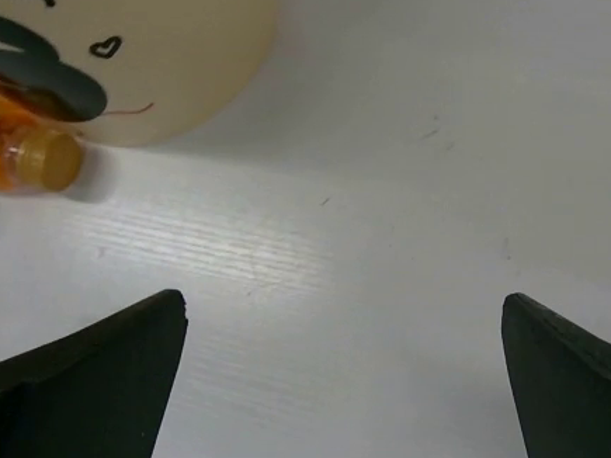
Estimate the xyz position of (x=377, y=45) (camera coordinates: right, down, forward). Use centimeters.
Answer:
(4.7, -12.1, 36.0)

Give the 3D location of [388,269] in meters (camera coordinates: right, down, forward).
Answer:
(0.052, 0.025, 0.338)

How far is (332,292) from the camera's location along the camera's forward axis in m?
0.343

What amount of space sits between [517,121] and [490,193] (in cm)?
4.9

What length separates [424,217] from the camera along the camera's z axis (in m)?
0.338

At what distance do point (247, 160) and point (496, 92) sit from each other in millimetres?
166

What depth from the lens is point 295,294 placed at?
0.347 metres

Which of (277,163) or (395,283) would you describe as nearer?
(395,283)

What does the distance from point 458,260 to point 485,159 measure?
66 mm

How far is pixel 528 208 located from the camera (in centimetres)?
32.5

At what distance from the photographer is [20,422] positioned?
0.274 feet

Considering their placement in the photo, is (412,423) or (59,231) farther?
(59,231)

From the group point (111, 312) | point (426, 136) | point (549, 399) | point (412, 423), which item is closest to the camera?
point (549, 399)

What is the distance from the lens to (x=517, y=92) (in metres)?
0.337

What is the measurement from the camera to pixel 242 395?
13.58 inches

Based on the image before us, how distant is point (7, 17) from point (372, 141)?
0.203m

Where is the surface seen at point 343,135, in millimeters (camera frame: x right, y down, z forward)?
(25, -60, 356)

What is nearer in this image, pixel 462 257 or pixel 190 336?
pixel 462 257

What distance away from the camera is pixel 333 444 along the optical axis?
329 mm

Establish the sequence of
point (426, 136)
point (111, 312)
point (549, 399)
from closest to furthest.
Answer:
point (549, 399) → point (426, 136) → point (111, 312)

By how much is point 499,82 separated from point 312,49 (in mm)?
124

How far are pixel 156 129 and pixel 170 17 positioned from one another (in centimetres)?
10.0

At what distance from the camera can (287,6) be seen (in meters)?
0.377
